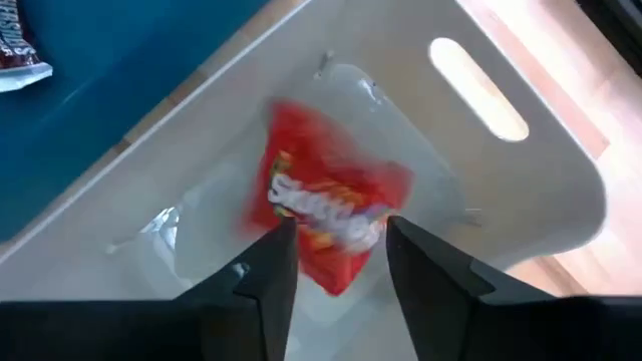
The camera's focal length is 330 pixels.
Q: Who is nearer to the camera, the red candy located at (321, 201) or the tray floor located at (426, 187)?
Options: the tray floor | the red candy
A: the red candy
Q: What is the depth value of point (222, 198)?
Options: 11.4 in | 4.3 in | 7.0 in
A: 7.0 in
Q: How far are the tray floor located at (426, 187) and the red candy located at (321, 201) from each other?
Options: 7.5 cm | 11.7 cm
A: 7.5 cm
